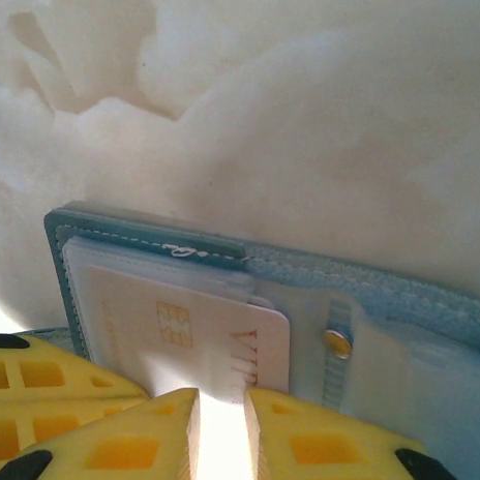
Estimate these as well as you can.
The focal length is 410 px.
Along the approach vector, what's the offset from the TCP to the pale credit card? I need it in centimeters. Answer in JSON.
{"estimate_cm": 0.9}
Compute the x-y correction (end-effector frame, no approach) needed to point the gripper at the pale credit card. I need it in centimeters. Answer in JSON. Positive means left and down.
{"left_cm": 1.3, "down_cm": -1.3}
